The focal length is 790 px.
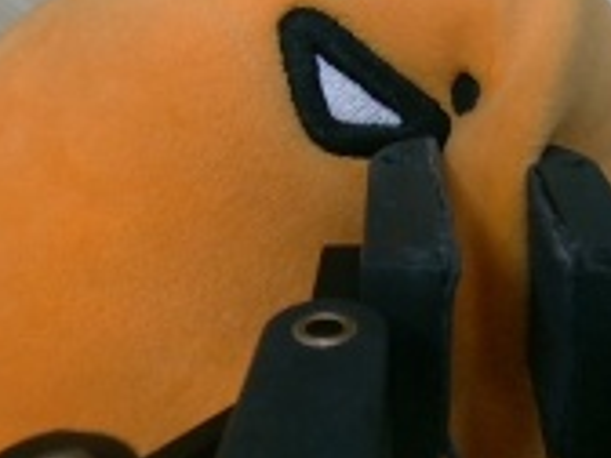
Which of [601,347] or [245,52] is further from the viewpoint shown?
[245,52]

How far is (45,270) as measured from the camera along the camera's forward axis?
10.1 cm

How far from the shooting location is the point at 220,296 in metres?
0.10

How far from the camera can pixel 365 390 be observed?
0.209ft

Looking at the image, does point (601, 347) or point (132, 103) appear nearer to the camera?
point (601, 347)

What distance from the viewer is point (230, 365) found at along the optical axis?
0.10 meters

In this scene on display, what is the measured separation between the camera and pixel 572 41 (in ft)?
0.30

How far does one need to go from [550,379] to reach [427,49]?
0.04 meters

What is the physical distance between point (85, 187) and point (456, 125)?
0.05 meters

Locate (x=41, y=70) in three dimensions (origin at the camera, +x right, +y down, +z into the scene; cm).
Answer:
(-3.3, -2.0, 10.3)

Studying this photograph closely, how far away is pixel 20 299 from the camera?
0.334ft

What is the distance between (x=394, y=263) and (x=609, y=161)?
1.92 inches

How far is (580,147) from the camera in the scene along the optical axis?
100 mm

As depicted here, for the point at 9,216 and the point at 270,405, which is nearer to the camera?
the point at 270,405

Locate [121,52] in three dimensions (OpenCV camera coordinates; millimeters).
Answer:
(-22, -22, 99)

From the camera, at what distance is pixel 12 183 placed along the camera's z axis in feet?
0.34

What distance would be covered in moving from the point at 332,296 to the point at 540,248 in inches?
0.92

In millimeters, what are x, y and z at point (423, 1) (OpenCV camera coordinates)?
(15, -28, 96)

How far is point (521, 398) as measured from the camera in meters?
0.09

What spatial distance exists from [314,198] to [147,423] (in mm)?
33

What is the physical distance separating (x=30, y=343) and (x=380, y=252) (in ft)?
0.16
